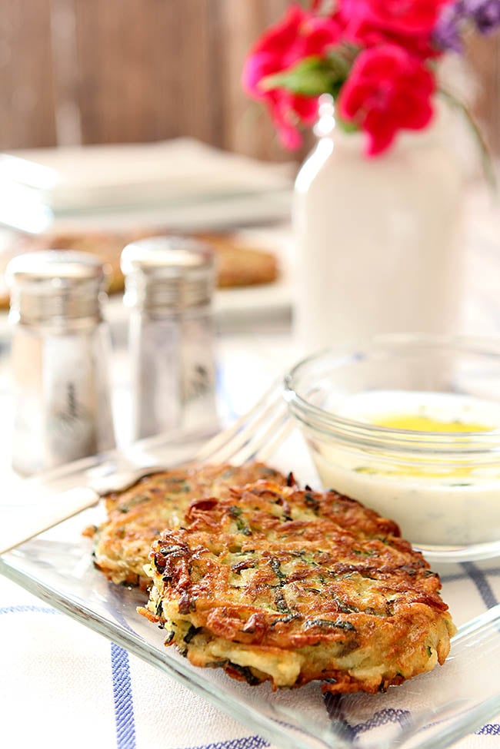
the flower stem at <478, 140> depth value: 716 millimetres.
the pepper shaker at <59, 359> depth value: 637 millimetres.
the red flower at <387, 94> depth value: 689 millimetres.
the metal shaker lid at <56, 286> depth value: 626 millimetres.
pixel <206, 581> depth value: 486 millimetres.
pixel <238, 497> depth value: 538 millimetres.
